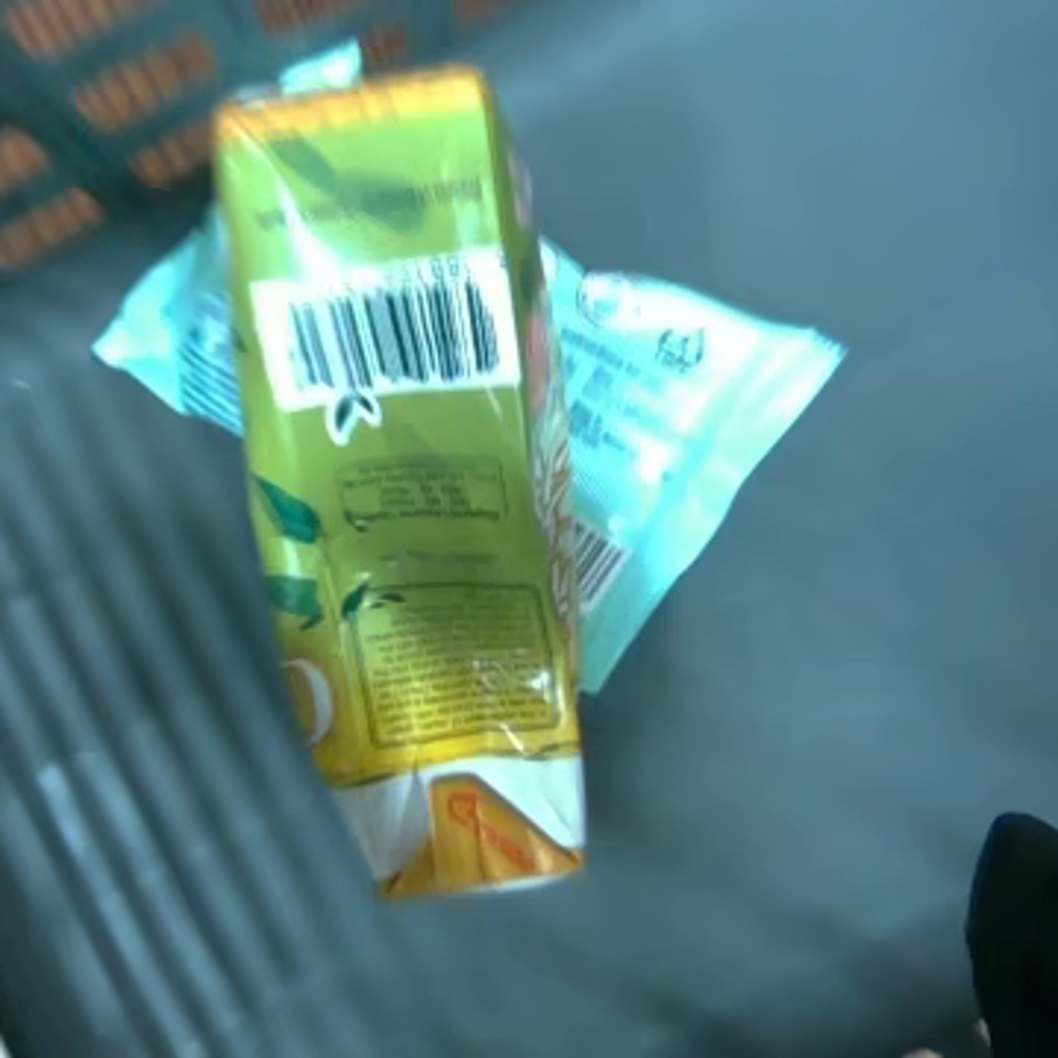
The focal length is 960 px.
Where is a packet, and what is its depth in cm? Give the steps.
Pixel: (398, 357)
Edges: (360, 86), (464, 890)
Size in pixels = √((464 − 360)² + (890 − 86)²) = 811 px
Physical size ≈ 13.2 cm
Depth = focal length × physical size / size in pixels = 960 × 13.2 / 811 = 15.6 cm
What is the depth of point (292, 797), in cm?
21.9
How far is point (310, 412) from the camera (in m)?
0.15
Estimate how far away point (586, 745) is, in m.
0.22
